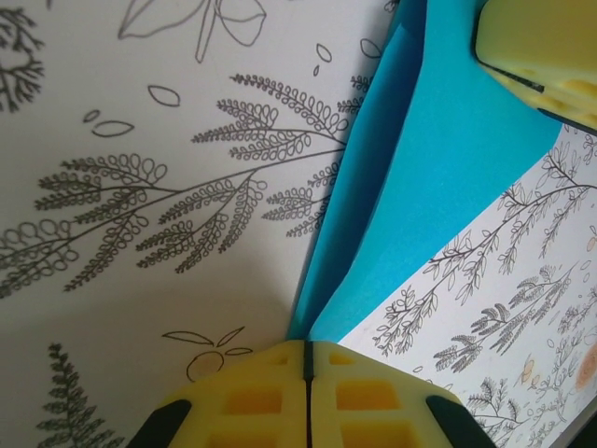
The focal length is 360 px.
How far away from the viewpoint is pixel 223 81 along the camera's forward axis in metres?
0.07

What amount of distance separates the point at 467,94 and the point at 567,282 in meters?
0.14

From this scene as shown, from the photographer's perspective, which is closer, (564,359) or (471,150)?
(471,150)

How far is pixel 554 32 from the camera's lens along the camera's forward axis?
80mm

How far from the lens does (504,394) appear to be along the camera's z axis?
0.18 metres

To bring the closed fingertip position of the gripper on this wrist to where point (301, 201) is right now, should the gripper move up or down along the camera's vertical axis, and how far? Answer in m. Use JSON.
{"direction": "up", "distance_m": 0.040}

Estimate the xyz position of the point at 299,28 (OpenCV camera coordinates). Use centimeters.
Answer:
(0.0, -3.9, 7.3)

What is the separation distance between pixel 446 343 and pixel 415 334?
2.2 cm

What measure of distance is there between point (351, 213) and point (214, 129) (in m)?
0.04

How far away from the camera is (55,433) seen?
0.07 m

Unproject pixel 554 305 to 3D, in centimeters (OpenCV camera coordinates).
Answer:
(13.2, 4.2, 18.8)

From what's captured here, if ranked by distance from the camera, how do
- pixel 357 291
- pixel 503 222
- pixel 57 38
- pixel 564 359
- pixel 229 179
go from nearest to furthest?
pixel 57 38 → pixel 229 179 → pixel 357 291 → pixel 503 222 → pixel 564 359

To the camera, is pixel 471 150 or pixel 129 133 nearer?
pixel 129 133

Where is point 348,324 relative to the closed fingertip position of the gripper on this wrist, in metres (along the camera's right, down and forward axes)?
(0.011, -0.006, 0.010)

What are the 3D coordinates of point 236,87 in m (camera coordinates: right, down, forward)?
(-0.012, -0.026, 0.069)

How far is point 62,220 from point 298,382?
0.05 meters

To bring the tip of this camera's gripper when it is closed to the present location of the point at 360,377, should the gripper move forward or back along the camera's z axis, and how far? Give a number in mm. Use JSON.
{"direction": "back", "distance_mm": 24}

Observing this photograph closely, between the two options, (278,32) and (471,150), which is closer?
(278,32)

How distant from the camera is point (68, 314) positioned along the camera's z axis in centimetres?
6.4

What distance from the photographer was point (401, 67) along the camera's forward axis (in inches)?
3.46

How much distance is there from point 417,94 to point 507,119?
0.146ft

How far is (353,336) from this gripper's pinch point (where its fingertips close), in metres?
0.02

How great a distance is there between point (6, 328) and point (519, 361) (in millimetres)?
208

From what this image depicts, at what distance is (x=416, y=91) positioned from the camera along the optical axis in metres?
0.09

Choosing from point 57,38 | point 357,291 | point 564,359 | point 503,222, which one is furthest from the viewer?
point 564,359

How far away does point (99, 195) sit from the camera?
0.202ft

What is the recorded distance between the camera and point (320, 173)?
8.5 cm
